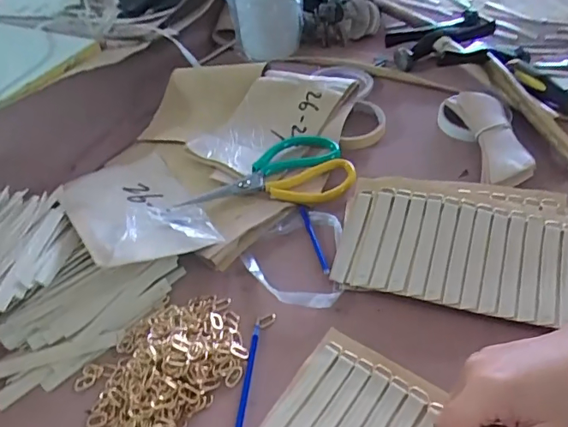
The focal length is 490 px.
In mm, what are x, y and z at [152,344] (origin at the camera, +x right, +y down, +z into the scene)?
(-108, 108, 407)

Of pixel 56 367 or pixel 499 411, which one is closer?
pixel 499 411

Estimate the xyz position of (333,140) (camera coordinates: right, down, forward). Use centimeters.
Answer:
(5.9, -8.6, 57.9)

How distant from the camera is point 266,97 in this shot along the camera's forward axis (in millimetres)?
636

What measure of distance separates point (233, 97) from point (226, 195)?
0.197 metres

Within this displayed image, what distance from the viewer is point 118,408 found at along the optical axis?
1.266 feet

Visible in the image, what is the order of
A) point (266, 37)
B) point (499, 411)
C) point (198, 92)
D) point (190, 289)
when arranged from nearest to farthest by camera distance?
point (499, 411), point (190, 289), point (198, 92), point (266, 37)

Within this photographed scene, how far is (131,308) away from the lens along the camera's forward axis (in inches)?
17.72

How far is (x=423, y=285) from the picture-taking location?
1.368 ft

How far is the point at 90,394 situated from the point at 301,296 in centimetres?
18.9

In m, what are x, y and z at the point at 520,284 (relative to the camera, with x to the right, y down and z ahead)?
(0.203, 0.061, 0.407)

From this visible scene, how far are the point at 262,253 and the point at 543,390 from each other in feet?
0.924

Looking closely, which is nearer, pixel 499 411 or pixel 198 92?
pixel 499 411

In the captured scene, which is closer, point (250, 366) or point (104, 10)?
point (250, 366)

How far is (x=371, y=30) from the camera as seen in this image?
0.760 metres

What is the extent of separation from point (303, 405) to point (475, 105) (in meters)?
0.409

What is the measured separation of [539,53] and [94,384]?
2.223ft

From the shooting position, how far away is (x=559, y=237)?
42.7 cm

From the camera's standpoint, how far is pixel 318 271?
18.10 inches

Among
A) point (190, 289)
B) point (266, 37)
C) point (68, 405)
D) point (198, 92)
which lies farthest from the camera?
point (266, 37)

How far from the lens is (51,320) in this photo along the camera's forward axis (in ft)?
1.406

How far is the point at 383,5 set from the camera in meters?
0.807

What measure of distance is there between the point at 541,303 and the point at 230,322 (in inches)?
10.50
